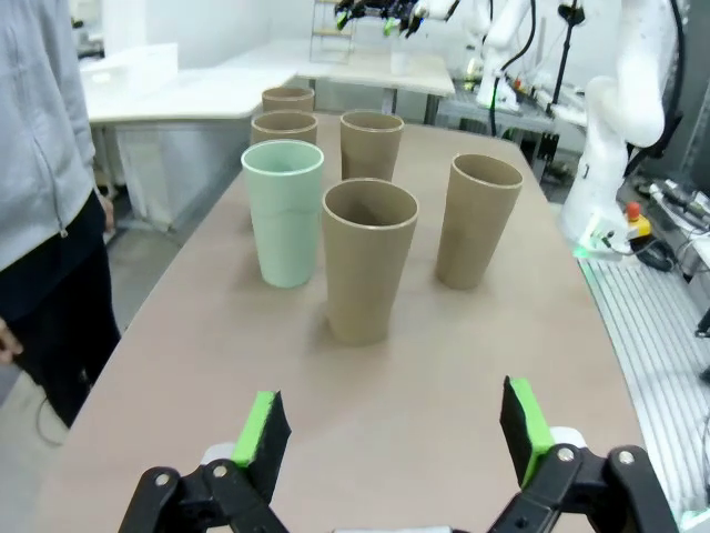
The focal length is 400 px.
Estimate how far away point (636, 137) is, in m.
0.649
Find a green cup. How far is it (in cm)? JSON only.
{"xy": [285, 212], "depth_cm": 41.6}
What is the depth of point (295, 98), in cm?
64.6
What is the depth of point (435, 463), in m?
0.331
